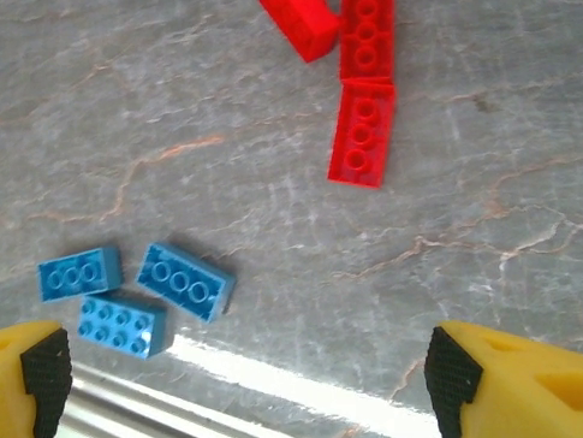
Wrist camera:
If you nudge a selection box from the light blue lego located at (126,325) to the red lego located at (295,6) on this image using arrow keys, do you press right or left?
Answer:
Right
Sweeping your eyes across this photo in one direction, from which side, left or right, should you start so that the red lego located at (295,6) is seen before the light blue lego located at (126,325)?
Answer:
Right
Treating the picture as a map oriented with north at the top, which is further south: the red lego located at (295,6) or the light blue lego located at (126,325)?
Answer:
The light blue lego
